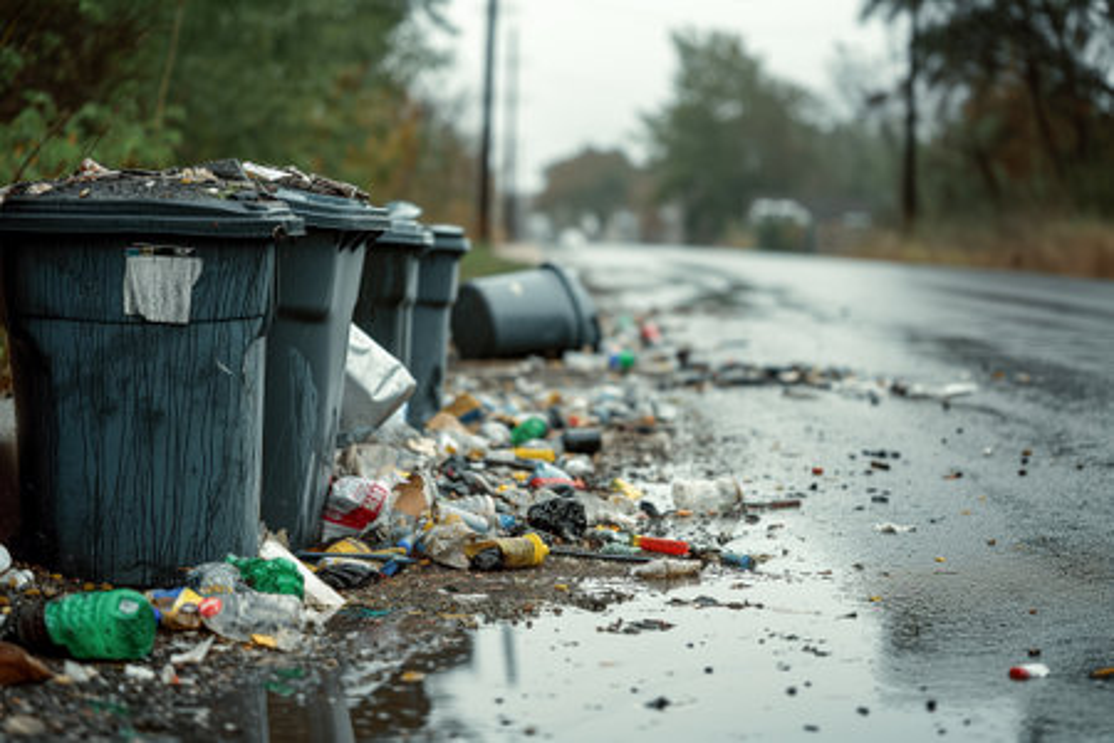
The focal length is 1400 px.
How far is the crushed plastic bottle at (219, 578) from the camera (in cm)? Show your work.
Edge pixels: (189, 582), (240, 575)
Physical size ≈ 14.9 cm
Size in pixels = √((240 − 189)² + (582 − 575)²) = 51 px
Depth = focal length × physical size ÷ size in pixels = 1400 × 14.9 ÷ 51 = 409.0 cm
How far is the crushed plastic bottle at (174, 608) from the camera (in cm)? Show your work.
Edge pixels: (147, 597), (202, 597)
Physical size ≈ 15.4 cm
Size in pixels = 202 − 147 = 55 px
Depth = focal length × physical size ÷ size in pixels = 1400 × 15.4 ÷ 55 = 392.0 cm
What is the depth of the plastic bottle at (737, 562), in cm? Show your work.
Edge pixels: (719, 558), (756, 564)
Physical size ≈ 12.6 cm
Size in pixels = √((756 − 719)² + (564 − 558)²) = 37 px
Depth = focal length × physical size ÷ size in pixels = 1400 × 12.6 ÷ 37 = 476.8 cm
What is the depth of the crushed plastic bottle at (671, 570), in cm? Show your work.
Edge pixels: (632, 569), (702, 569)
Physical size ≈ 22.9 cm
Size in pixels = 702 − 632 = 70 px
Depth = focal length × physical size ÷ size in pixels = 1400 × 22.9 ÷ 70 = 458.0 cm
